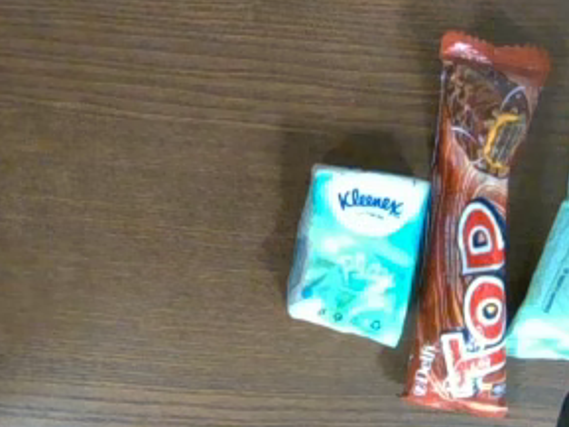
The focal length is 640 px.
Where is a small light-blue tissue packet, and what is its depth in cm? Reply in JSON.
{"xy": [357, 250], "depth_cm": 28.7}
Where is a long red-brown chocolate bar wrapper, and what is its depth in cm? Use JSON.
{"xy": [493, 75], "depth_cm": 28.4}
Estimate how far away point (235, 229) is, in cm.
32.6
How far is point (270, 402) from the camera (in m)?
0.327
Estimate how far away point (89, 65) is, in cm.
33.1
